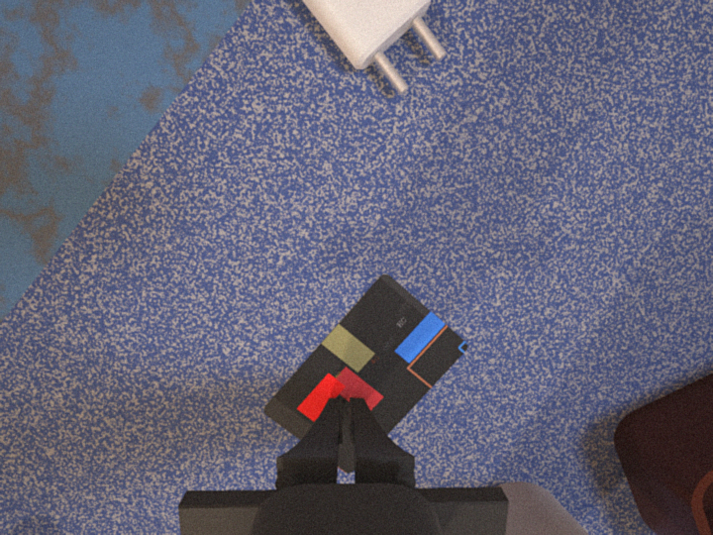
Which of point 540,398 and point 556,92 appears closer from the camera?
point 556,92

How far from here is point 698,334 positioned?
16.5 cm

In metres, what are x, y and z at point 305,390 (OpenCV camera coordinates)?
(-0.023, 0.057, 0.155)

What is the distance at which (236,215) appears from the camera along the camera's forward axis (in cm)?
14.2

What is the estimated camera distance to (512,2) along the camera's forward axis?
0.14 m

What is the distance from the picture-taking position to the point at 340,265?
0.15 m

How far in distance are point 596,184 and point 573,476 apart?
145 mm

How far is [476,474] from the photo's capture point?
0.17 m

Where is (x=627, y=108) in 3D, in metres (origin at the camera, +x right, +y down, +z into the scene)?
(0.117, -0.068, 0.145)

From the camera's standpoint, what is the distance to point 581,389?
165 mm

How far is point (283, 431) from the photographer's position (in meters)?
0.16

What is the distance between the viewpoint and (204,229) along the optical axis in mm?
142

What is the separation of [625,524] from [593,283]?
13.6cm

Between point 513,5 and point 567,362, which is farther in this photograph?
point 567,362

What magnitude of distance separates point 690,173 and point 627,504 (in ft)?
0.56

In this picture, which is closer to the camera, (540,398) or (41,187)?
(41,187)

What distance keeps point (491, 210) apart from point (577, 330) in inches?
2.85
